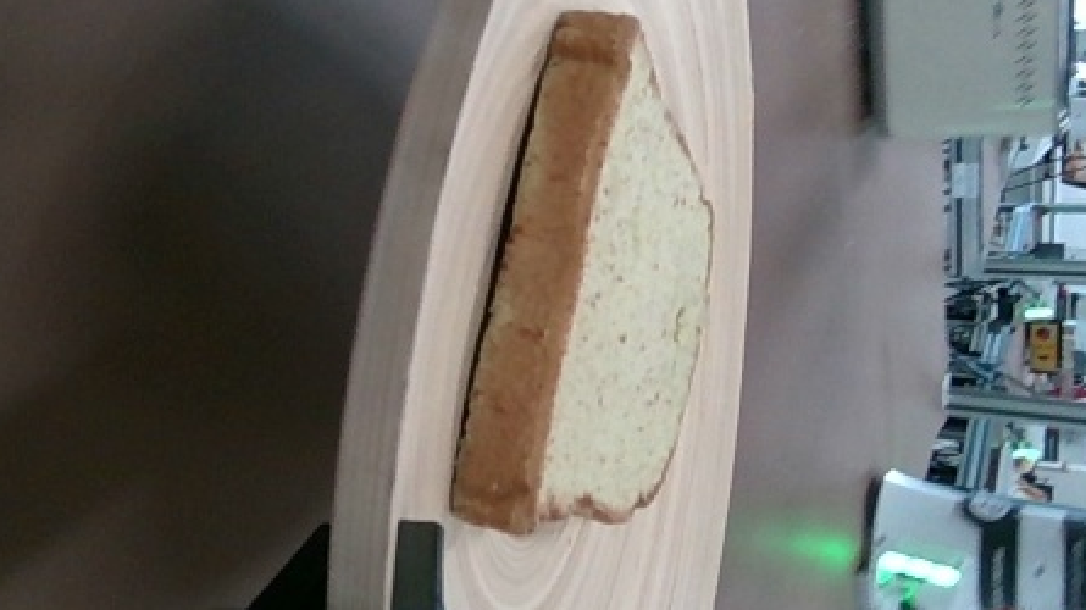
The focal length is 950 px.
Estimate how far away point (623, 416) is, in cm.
22.6
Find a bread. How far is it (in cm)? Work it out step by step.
Position in the image: (589, 352)
Opposite edges: (550, 518), (651, 66)
Span in pixels = sqrt((651 - 550)^2 + (518 - 66)^2) = 463 px
Real span: about 9.9 cm
Depth = focal length * real span / span in pixels = 950 * 9.9 / 463 = 20.3 cm
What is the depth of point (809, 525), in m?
0.834
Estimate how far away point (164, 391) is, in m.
0.238
